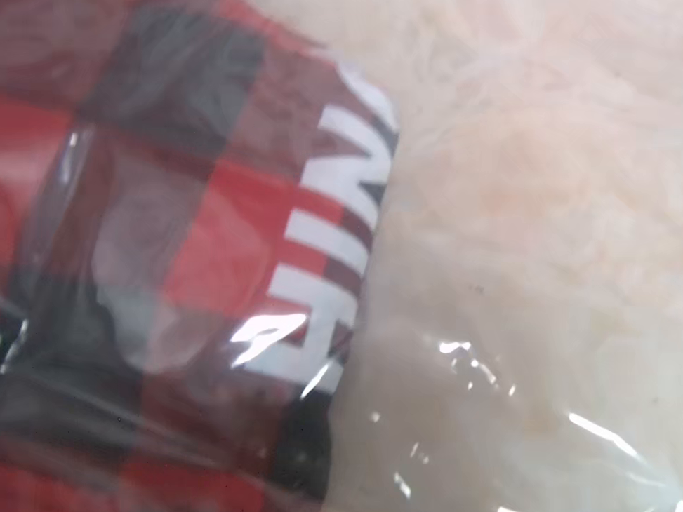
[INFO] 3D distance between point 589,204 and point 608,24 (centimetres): 11.0
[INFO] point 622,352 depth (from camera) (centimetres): 15.3
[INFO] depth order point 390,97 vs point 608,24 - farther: point 608,24
